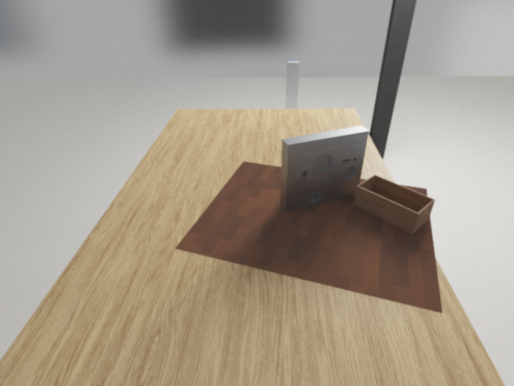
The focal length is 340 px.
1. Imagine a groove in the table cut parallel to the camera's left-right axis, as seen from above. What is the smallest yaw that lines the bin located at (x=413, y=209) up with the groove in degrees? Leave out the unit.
48
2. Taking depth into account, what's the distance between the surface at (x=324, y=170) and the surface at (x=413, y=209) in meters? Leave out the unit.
0.20
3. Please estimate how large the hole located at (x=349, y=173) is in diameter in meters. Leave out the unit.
0.03
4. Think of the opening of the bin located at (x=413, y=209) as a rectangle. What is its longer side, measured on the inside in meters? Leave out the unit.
0.12
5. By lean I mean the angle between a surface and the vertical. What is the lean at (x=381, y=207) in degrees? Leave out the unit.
0
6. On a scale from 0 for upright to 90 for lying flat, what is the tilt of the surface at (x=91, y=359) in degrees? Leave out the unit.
90
